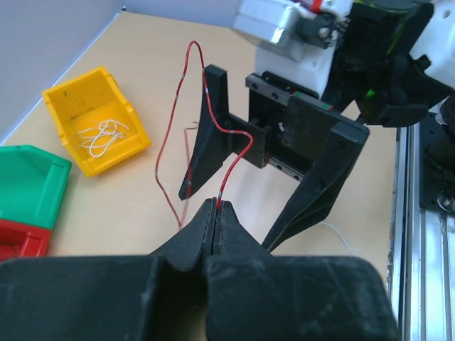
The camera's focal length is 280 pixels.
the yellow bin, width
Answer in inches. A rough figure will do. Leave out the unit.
5
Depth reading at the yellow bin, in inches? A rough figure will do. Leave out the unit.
21
